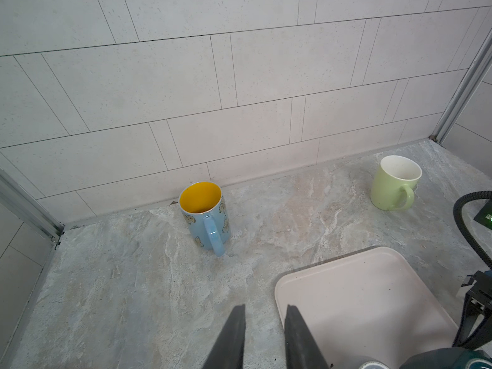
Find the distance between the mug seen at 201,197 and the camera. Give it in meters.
Its depth is about 0.442 meters.
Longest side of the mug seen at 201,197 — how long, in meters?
Around 0.147 meters long.
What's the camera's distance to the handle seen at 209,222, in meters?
The handle seen at 209,222 sits about 0.376 meters away.
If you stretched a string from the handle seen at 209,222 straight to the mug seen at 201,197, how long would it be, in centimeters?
8.5 centimeters
